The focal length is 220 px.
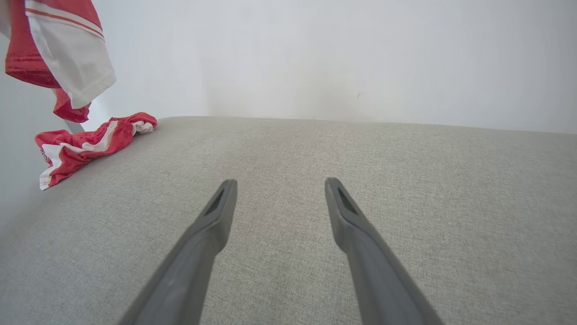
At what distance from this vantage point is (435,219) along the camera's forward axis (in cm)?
20.1

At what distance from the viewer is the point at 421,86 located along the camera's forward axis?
0.504 metres

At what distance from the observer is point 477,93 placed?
0.470m

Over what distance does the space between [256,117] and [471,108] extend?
1.847 ft

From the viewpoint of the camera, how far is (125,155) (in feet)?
1.301

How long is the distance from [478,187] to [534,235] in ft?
0.213

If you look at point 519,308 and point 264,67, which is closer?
point 519,308

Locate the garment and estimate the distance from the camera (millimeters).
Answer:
[85,140], 418 millimeters

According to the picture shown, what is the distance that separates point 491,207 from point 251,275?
0.231 metres

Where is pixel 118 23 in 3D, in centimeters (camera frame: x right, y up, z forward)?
(-56.6, 52.0, 70.1)

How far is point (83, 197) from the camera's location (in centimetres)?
31.1

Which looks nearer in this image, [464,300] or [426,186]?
[464,300]

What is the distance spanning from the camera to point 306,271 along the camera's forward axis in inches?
7.20

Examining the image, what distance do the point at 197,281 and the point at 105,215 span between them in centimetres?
29.0

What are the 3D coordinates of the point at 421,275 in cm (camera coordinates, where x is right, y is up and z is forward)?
(10.0, -7.2, 16.5)

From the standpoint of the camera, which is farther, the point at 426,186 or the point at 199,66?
the point at 199,66

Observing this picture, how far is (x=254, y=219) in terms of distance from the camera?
232 millimetres

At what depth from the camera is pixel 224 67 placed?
2.144ft
